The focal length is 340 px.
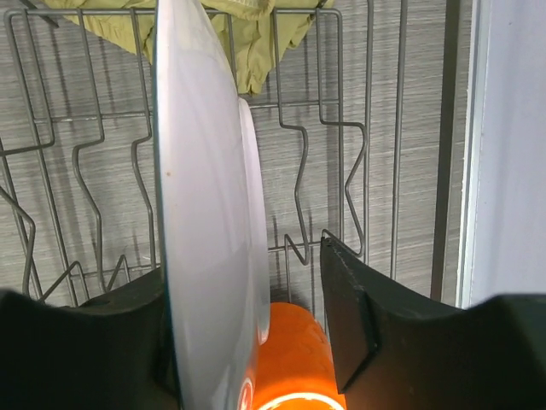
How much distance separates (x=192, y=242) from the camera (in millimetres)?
66

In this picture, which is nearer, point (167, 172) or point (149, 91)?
point (167, 172)

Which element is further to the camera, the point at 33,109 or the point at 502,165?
the point at 502,165

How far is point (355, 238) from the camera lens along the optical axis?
29.4cm

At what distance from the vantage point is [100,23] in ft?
0.690

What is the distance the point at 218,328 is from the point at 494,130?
0.327 metres

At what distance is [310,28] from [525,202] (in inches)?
9.57

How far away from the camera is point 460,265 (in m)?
0.322

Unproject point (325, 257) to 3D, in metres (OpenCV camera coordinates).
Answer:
(0.019, 0.020, 0.125)

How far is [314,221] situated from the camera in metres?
0.283

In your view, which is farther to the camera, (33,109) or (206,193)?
(33,109)

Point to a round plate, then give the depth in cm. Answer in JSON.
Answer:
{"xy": [200, 196], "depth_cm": 6.8}

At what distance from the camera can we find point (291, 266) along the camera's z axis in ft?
0.947

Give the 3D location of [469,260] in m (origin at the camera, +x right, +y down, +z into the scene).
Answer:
(0.192, 0.054, 0.325)

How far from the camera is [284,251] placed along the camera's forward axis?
0.285 metres

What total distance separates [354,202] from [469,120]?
0.123 metres

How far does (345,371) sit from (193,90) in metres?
0.079

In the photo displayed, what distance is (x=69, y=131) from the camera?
0.765 feet
